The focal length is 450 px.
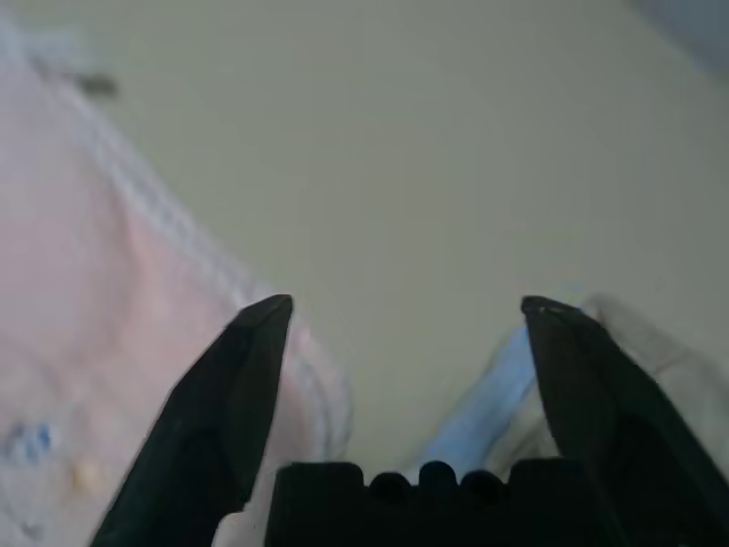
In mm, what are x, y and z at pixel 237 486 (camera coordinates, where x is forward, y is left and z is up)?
(84, 23, -40)

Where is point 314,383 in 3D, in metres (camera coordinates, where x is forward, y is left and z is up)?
(0.192, 0.018, -0.047)

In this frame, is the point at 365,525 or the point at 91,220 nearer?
the point at 365,525

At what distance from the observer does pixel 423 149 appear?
1.047 ft

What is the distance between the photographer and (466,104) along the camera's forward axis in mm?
383

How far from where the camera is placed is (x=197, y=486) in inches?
2.84

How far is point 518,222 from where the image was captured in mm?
319

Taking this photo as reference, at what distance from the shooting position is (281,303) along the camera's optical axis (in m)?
0.118

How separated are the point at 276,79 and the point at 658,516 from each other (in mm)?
300

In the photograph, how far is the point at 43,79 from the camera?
21.8 cm

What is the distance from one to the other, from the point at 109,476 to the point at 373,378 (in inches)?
4.26

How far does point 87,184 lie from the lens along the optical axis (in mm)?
197

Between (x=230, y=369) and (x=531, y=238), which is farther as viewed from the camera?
(x=531, y=238)

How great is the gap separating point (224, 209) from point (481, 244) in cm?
16.1

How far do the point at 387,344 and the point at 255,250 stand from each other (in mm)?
79

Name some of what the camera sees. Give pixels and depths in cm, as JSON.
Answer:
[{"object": "towel", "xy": [91, 284], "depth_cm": 17.6}]

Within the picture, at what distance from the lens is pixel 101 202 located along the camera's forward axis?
19.6 cm

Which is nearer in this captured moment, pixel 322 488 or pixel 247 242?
pixel 322 488
